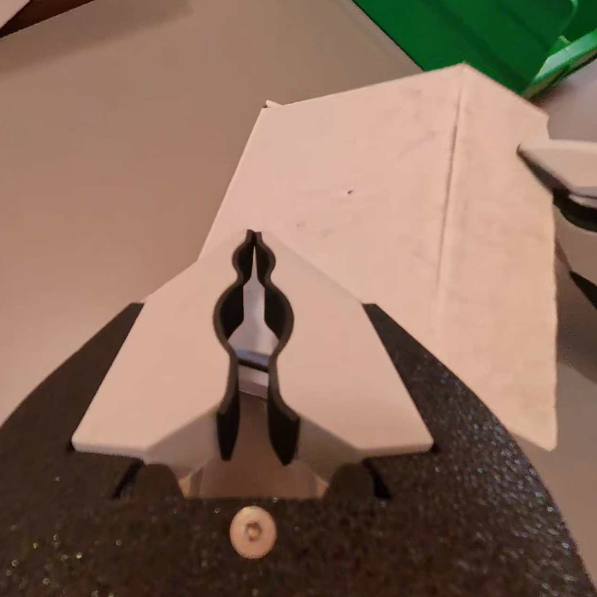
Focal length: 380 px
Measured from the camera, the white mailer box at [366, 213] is 14.9 cm away.
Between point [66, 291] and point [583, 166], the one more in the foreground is point [583, 166].
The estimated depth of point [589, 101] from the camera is 39.2 cm.
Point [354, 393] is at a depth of 7.7 cm.
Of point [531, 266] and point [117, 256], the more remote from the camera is point [117, 256].
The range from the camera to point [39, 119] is 22.9 cm.
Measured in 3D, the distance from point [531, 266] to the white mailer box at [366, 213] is 6.2 cm.
